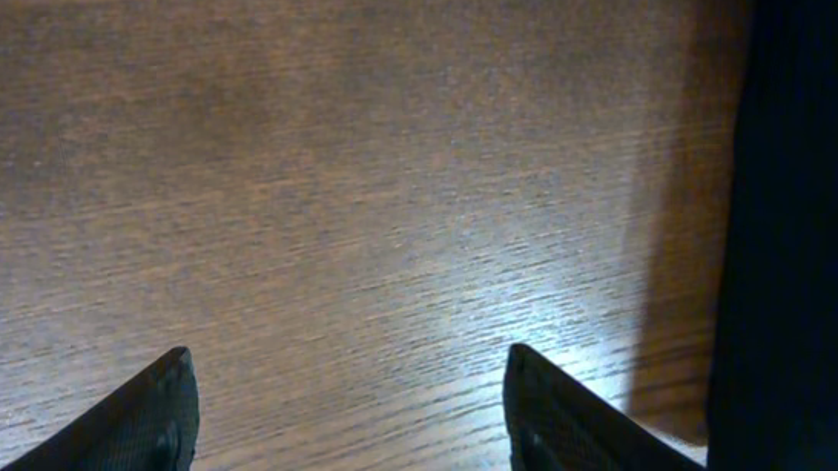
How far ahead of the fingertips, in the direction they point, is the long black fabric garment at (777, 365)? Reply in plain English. The gripper's remaining advance to be level with the long black fabric garment at (777, 365) is 5.1 cm.
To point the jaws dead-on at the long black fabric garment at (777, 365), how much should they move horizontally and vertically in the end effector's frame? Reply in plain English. The in-plane displacement from the gripper axis to the long black fabric garment at (777, 365) amounts to 14.0 cm to the right and 5.0 cm down.
